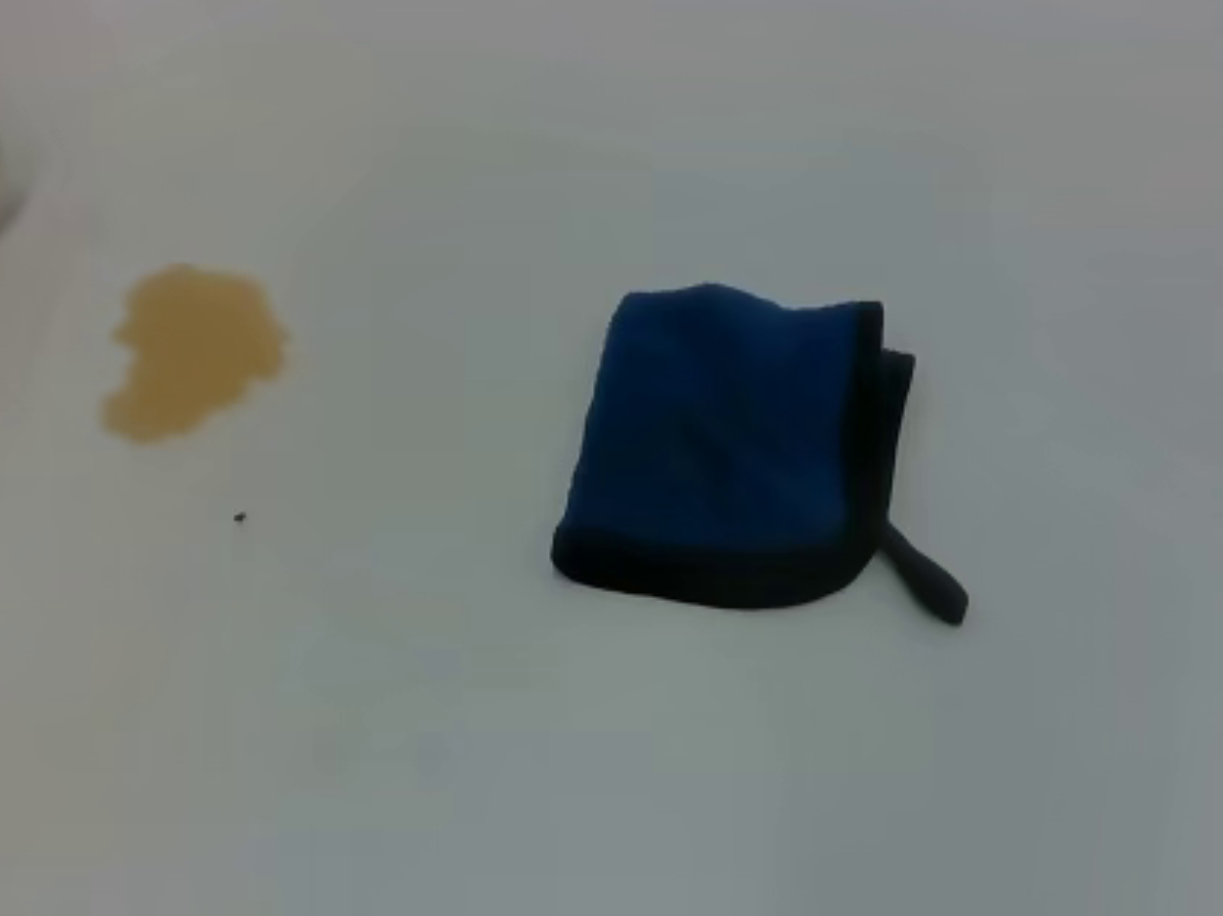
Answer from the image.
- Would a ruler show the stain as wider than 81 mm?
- No
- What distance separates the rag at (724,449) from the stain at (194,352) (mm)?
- 197 mm
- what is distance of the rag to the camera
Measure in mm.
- 585 mm
